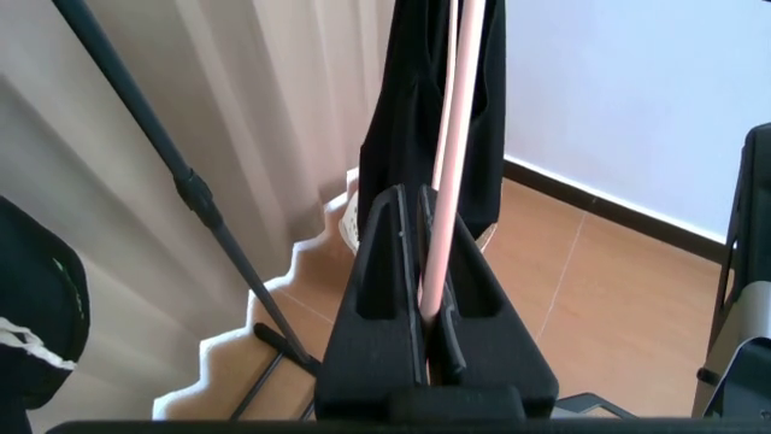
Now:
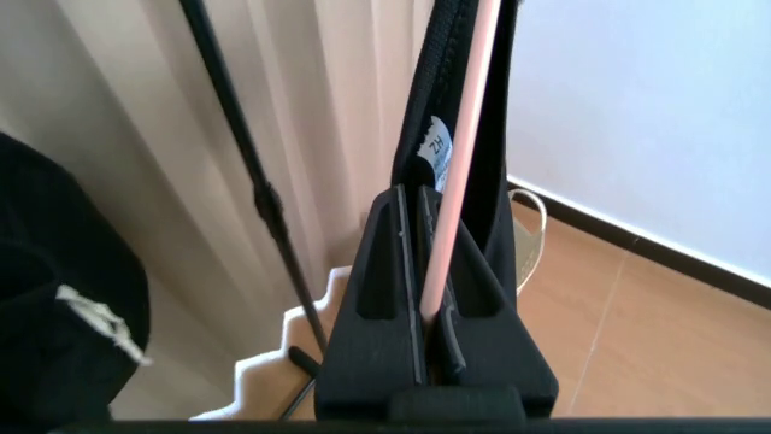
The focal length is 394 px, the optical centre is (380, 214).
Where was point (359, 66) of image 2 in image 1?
[302, 32]
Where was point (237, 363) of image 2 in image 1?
[202, 342]
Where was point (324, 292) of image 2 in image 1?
[288, 267]
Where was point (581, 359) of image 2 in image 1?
[539, 319]
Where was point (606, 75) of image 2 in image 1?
[562, 35]
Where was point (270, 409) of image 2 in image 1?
[239, 384]
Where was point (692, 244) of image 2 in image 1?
[645, 202]
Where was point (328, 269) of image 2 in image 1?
[290, 243]
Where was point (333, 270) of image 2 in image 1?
[296, 244]
